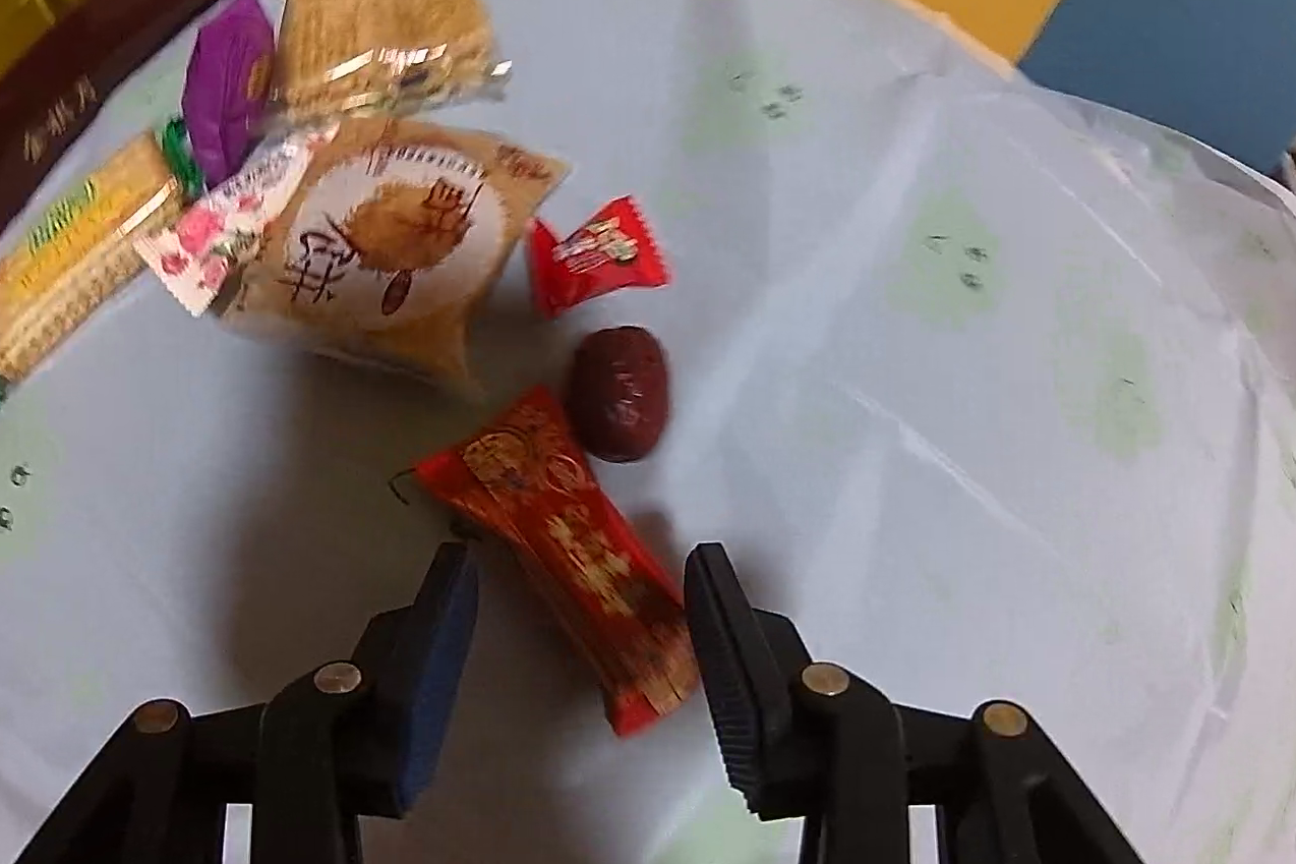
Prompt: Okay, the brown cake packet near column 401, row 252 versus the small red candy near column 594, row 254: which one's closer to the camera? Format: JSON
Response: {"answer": "brown cake packet"}

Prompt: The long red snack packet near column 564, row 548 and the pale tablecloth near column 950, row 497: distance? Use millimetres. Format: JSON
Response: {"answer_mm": 114}

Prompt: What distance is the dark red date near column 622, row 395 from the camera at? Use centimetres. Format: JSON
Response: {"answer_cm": 14.4}

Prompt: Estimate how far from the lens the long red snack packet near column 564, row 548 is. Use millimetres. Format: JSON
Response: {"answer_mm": 134}

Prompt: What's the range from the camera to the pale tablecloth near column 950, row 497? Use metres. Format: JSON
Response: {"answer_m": 0.157}

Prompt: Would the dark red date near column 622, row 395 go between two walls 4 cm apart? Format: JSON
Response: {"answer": true}

